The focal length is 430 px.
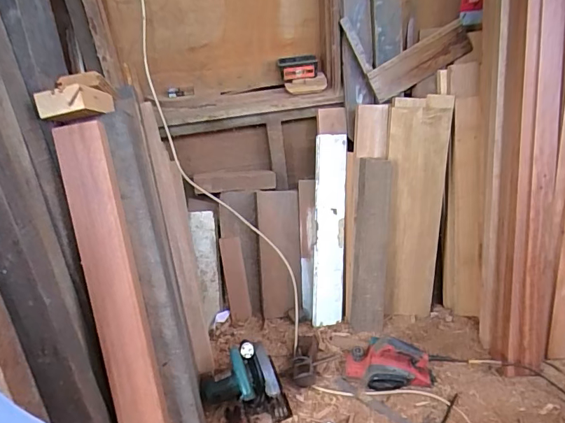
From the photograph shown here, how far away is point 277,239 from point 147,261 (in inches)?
26.58

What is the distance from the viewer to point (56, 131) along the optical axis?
968 mm

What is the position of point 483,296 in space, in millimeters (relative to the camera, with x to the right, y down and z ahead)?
(700, 298, 1501)

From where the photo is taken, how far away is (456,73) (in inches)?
61.77

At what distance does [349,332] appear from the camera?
5.054 ft

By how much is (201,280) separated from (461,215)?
3.272ft

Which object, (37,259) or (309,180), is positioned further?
(309,180)

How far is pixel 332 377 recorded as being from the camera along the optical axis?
1.391m

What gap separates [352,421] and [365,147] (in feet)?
2.863

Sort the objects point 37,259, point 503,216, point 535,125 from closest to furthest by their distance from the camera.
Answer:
point 37,259 → point 535,125 → point 503,216

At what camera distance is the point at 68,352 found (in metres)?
0.939

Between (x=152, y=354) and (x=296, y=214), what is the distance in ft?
2.553

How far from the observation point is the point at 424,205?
5.091 ft

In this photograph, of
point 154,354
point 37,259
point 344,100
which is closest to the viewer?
point 37,259

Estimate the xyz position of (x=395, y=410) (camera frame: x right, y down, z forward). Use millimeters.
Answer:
(334, 591, 1273)

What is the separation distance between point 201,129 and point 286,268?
59.2 centimetres

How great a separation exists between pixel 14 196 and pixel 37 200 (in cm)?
8.6

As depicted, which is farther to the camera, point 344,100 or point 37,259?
point 344,100

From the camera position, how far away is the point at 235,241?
163.7 cm

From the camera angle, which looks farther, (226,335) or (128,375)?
(226,335)

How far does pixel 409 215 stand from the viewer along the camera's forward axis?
1.558 meters

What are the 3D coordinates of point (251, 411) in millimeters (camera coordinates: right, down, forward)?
(-92, 599, 1284)

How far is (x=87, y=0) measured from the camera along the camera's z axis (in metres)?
1.145
